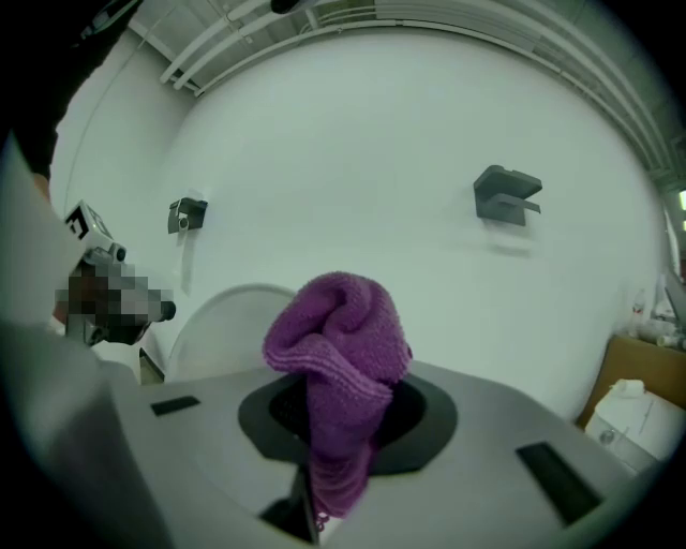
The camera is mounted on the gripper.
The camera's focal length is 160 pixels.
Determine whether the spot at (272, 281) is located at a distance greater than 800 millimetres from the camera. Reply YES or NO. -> NO
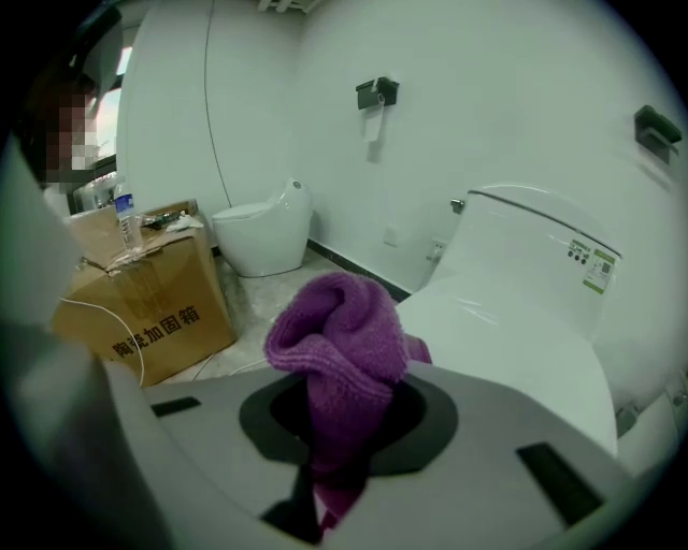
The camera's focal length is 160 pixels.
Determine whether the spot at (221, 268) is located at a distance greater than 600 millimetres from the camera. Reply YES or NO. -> YES
